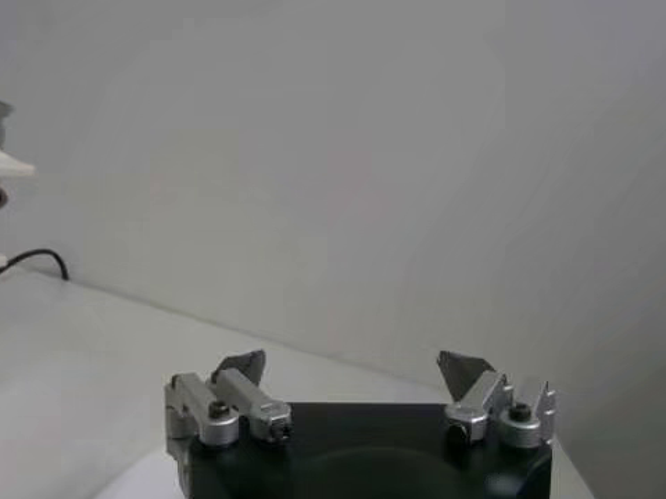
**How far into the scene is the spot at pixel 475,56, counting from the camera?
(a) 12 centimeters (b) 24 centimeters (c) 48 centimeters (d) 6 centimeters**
c

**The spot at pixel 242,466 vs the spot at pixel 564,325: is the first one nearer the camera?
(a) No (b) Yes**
b

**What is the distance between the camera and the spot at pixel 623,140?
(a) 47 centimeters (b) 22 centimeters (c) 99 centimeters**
a

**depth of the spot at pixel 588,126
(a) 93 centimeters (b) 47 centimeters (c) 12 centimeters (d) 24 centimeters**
b

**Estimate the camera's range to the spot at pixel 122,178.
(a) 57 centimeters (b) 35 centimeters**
a

